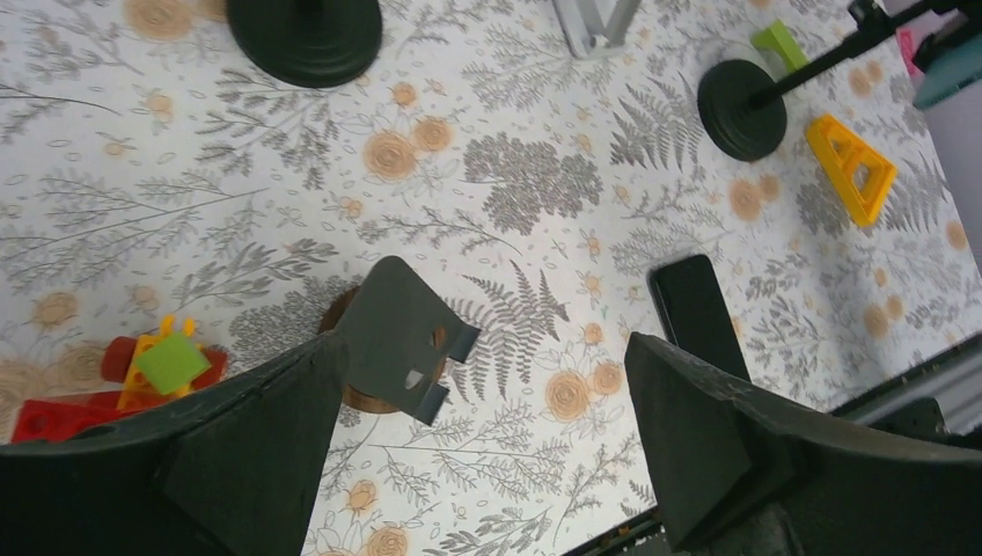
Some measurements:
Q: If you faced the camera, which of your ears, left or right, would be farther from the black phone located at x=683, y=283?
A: right
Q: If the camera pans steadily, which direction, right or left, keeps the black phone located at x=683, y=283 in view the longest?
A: right
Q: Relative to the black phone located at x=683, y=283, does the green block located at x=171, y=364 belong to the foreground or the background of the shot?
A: the foreground
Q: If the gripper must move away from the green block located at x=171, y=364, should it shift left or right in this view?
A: right
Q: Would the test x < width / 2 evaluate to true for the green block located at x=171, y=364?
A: yes
